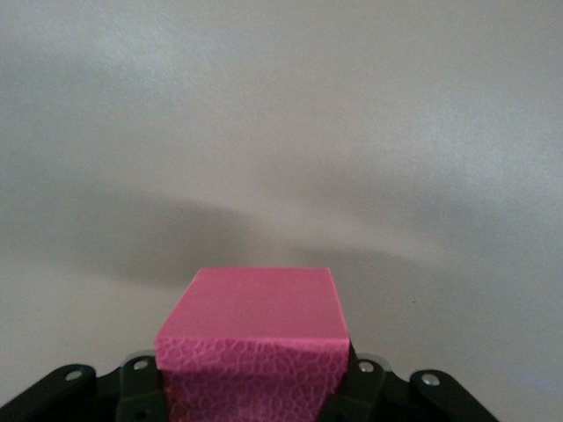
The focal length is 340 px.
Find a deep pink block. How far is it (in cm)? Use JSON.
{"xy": [252, 343], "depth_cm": 10.8}
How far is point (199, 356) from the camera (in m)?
0.11
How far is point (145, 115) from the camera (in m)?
0.23
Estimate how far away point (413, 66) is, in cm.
22.0
